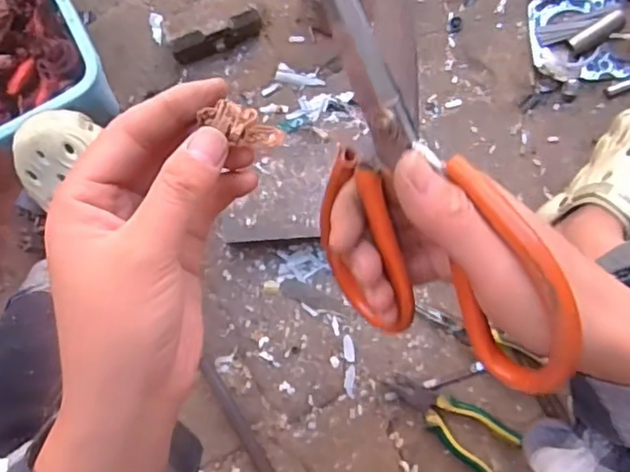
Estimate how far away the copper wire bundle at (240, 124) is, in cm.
24.6
